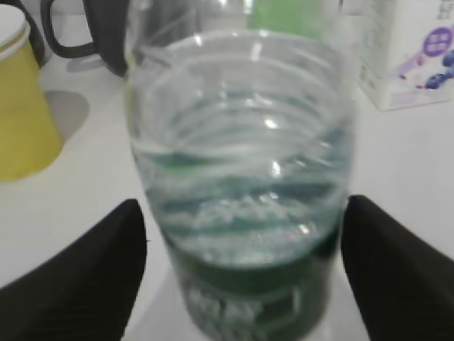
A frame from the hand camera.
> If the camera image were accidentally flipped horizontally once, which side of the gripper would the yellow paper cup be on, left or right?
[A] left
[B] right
B
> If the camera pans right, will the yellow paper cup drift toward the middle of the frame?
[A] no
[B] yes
A
